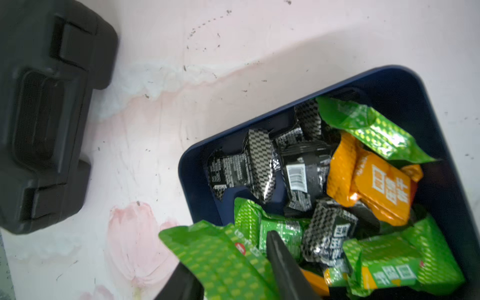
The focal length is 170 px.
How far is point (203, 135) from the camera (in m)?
0.197
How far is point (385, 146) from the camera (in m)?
0.119
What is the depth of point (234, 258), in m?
0.074
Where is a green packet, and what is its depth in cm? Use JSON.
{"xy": [232, 270], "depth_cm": 6.9}
